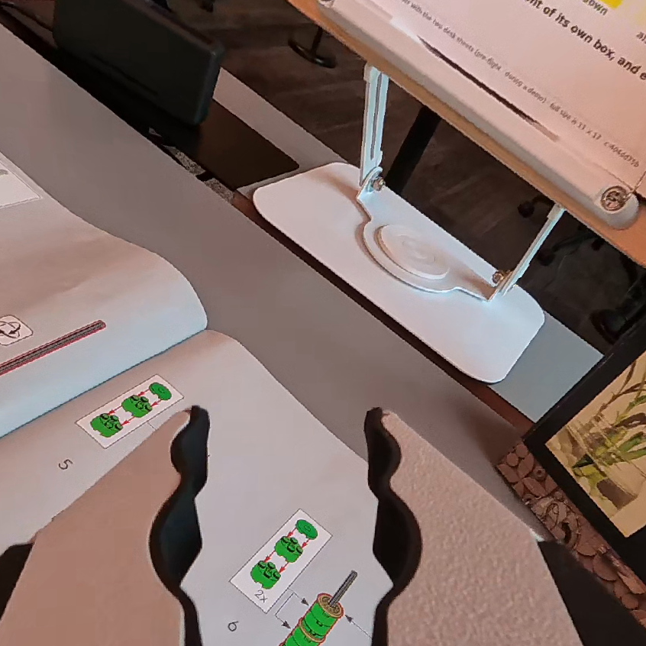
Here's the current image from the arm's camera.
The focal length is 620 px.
How far are the spot at pixel column 312, row 102 and the spot at pixel column 386, row 496 from each other? Use m. A rough figure will do. Answer: 2.90 meters
Looking at this photo, what's the depth of the spot at pixel column 386, row 496? Use m. A rough figure will do. Answer: 0.10 meters
The spot at pixel column 50, row 227 or the spot at pixel column 482, row 405: which one is nearer the camera? Answer: the spot at pixel column 50, row 227
What's the depth of the spot at pixel column 124, row 291 in this frame? Use m. A rough figure will do. Answer: 0.32 meters
From where this photo was taken, how far away is the spot at pixel column 312, row 102? Use m. A rough figure will do. Answer: 2.87 meters
How far is the spot at pixel column 482, row 405 from the spot at pixel column 124, row 291? Use m. A rough figure will do. Answer: 0.24 meters
